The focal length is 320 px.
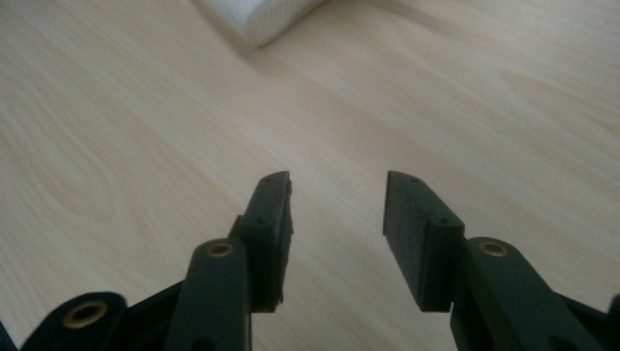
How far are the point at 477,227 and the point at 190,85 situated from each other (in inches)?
6.53

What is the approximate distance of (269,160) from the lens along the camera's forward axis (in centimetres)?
15.8

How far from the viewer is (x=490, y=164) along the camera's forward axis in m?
0.147

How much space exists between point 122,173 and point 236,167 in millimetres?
62

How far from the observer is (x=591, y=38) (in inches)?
6.64

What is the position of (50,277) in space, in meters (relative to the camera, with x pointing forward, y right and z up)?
(0.147, -0.121, -0.047)

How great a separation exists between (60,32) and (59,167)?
107 mm

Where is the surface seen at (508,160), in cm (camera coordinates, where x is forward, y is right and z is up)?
(14.8, 9.3, 0.8)

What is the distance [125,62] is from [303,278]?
173mm

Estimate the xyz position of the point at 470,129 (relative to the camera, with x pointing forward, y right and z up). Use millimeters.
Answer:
(155, 79, 23)

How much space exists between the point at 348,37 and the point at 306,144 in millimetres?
73

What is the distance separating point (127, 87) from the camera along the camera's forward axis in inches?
7.43

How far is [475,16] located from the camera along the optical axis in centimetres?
18.0

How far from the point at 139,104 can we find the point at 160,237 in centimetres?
8.3

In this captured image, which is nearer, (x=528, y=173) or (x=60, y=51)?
(x=528, y=173)

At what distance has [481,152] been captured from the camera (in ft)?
0.492

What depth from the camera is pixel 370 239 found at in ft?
0.457

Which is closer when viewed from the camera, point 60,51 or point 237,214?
point 237,214

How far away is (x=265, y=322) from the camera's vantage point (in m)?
0.130

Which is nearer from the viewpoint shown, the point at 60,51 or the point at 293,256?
the point at 293,256

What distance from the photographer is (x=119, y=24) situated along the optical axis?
0.212 metres
